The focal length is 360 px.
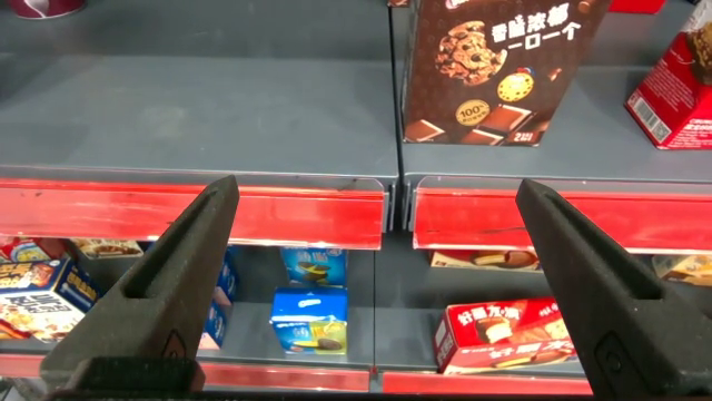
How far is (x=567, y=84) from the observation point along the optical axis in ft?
0.65

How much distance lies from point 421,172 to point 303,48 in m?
0.17

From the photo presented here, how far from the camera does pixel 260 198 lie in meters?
0.22

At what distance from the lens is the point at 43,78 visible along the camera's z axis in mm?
291

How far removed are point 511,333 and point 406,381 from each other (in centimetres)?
16.6

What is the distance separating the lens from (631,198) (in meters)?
0.21

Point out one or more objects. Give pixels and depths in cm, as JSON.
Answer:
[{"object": "brown box", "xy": [488, 72], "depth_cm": 19.7}]

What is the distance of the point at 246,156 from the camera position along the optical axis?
23.3 centimetres

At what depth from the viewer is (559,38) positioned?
0.18 meters

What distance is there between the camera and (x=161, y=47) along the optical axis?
1.042ft

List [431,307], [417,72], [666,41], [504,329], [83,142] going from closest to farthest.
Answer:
[417,72] < [83,142] < [666,41] < [504,329] < [431,307]

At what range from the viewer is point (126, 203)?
220mm

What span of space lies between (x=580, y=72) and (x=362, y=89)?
176 millimetres

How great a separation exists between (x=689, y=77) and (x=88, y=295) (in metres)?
0.63

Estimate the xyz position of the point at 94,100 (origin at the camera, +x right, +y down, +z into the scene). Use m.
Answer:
(-0.195, -0.074, 0.272)

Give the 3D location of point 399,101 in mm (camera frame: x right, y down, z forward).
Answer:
(33, -72, 267)

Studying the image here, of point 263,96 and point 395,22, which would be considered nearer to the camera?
point 263,96

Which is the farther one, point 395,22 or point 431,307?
point 431,307
